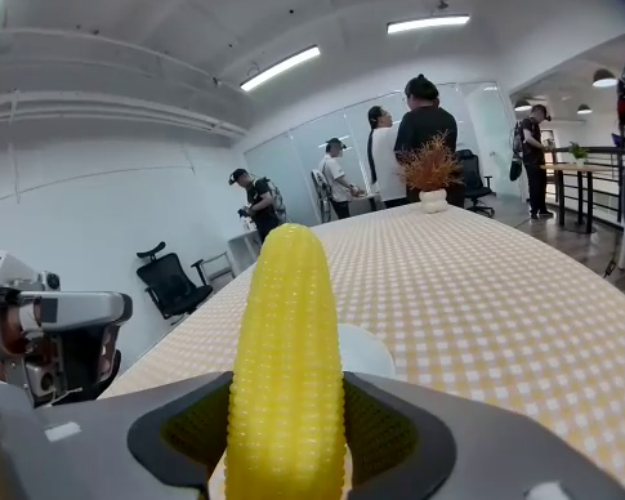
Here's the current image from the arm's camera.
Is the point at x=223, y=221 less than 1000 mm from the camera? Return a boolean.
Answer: False
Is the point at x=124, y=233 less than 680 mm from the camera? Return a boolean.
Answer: False
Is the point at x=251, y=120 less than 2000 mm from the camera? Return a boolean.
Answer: False
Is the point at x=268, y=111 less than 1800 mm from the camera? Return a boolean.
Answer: False
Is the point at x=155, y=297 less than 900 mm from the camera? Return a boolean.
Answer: False
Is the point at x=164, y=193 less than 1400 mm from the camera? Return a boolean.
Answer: False
